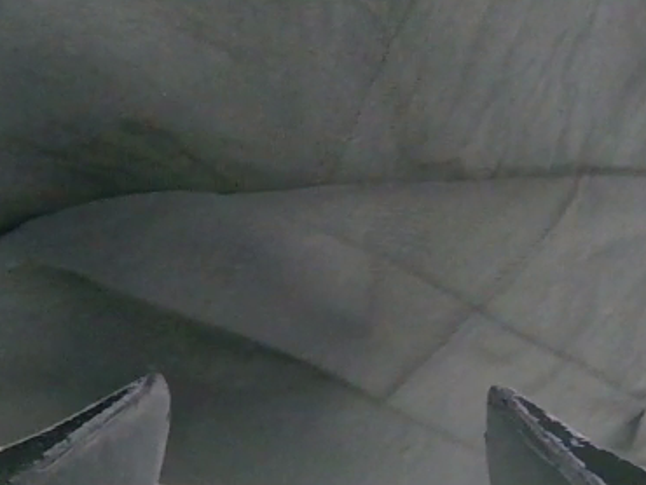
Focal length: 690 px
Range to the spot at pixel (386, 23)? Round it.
It's roughly 21 cm from the lens.
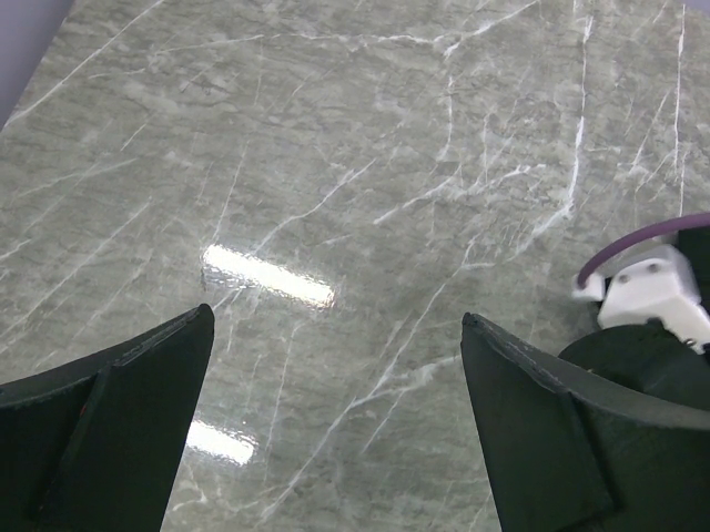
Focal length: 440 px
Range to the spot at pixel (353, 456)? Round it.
It's roughly 34 cm from the lens.
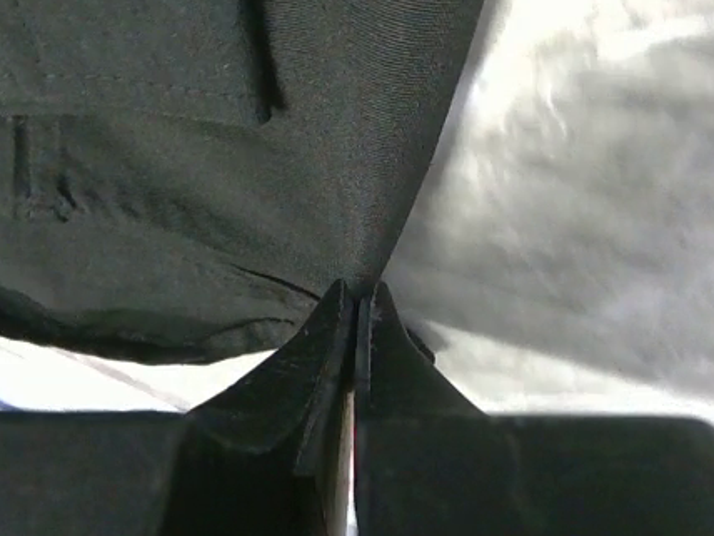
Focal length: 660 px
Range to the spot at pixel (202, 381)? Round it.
It's roughly 21 cm from the lens.
